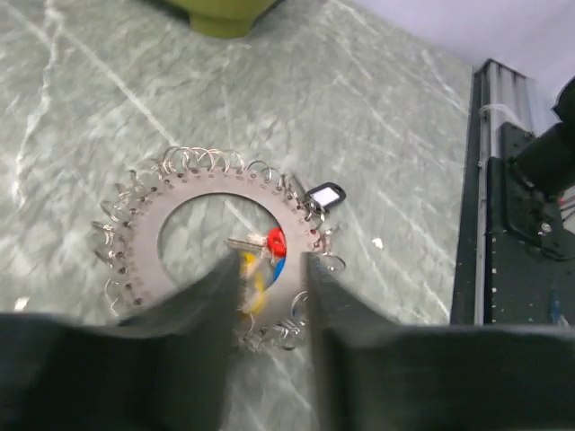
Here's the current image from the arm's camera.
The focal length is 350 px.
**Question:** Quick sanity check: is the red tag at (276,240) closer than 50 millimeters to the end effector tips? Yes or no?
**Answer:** no

